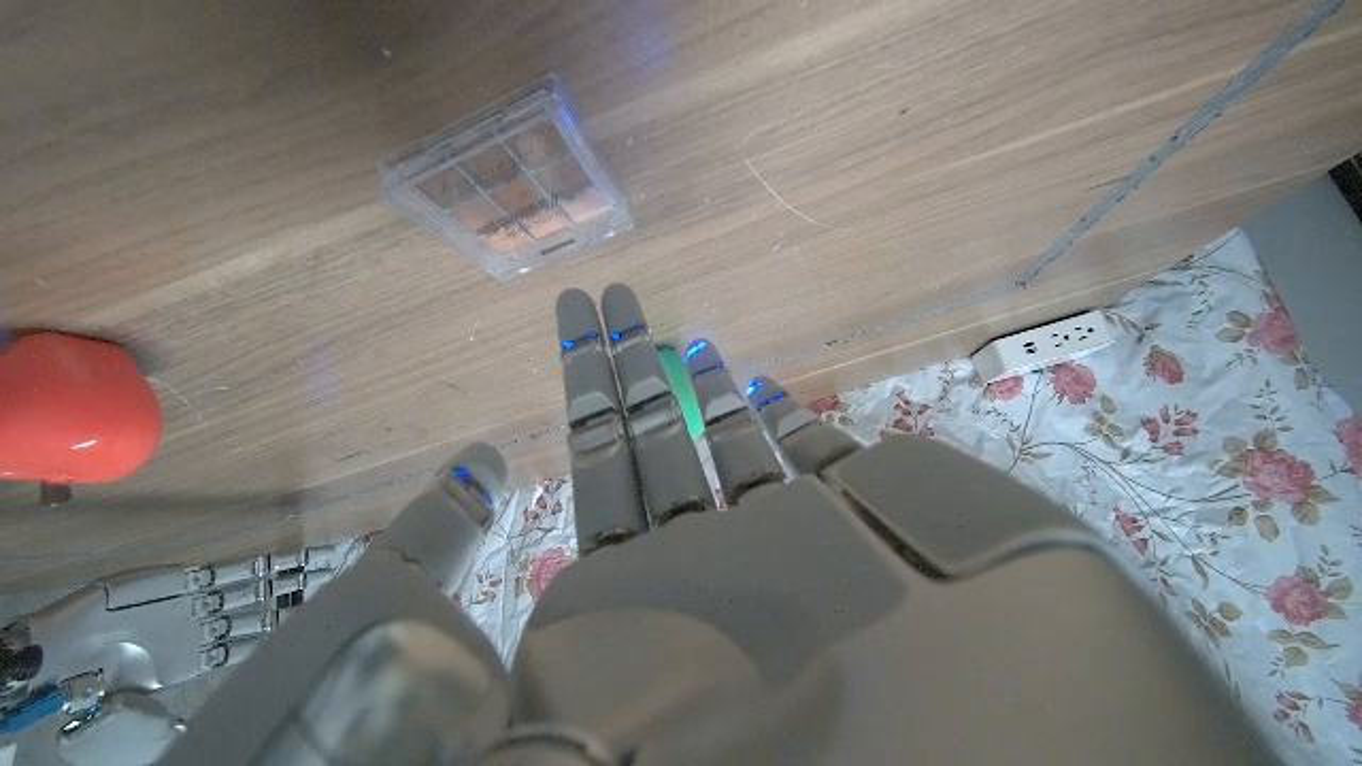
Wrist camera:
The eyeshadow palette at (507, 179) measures 0.071 meters across.
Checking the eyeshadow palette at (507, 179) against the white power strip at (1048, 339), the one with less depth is the eyeshadow palette.
